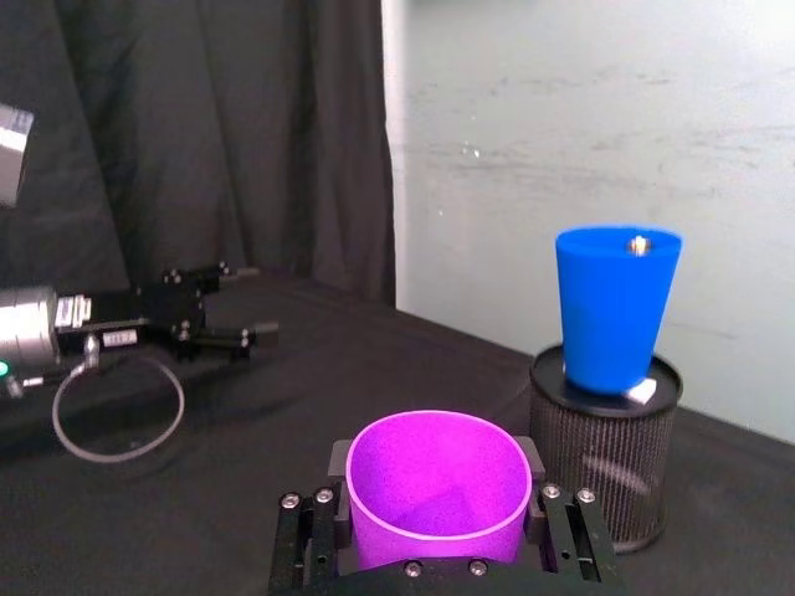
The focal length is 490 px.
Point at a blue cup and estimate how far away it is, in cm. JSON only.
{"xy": [616, 270], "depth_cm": 23.4}
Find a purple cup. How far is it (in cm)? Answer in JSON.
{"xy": [440, 483], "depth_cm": 16.7}
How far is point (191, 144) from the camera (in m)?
0.776
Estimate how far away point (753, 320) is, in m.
0.621
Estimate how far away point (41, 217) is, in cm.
67.0
